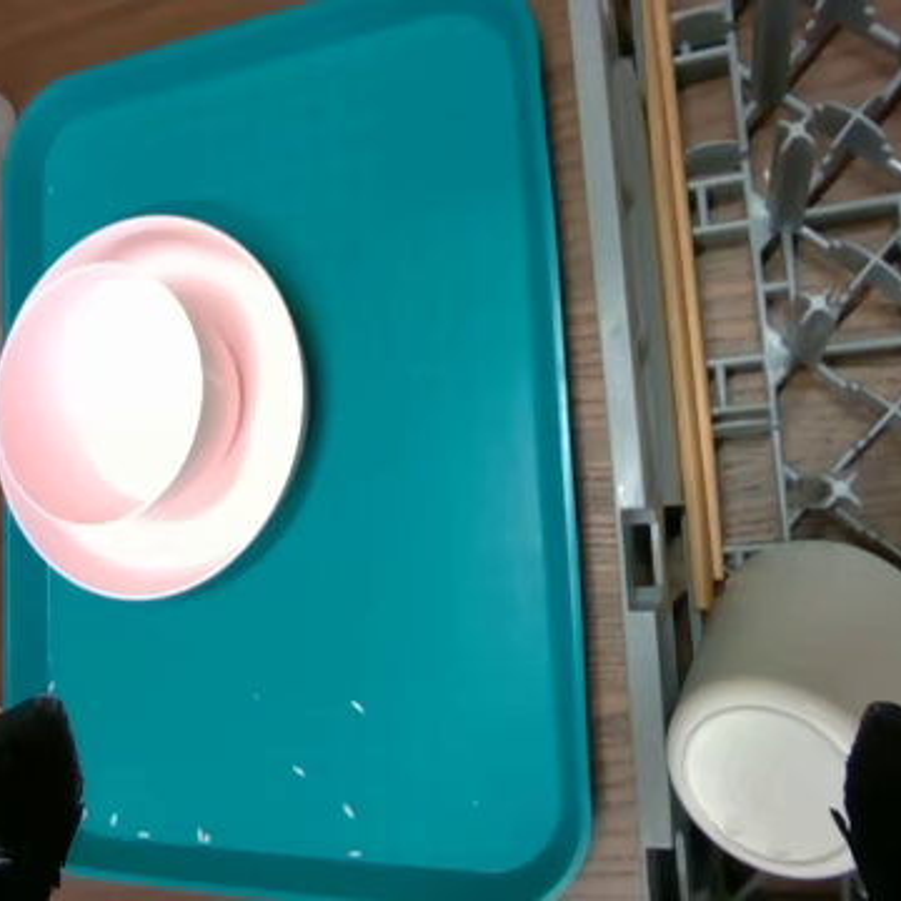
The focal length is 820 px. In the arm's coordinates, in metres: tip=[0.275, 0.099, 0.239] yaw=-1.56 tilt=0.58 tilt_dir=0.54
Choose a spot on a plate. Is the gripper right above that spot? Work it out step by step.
Plate: at (141, 559)
Spot straight below the gripper: (618, 599)
Gap right in the image: about -0.240 m
Gap up in the image: about -0.001 m
Image right, in the arm's axes = (cos(yaw), sin(yaw)) = (cos(-1.56), sin(-1.56)) = (0.011, -1.000)
Image up, in the arm's axes = (-sin(yaw), cos(yaw)) = (1.000, 0.011)
Move = gap right * image right + gap up * image up = -0.240 * (0.011, -1.000) + (-0.001) * (1.000, 0.011) = (-0.004, 0.240) m
New position = tip + move = (0.275, 0.099) + (-0.004, 0.240) = (0.271, 0.339) m
Distance to move = sqrt((-0.004)^2 + 0.240^2) = 0.240 m
Lined up (within 0.02 m)? 0.240 >= 0.02, so no
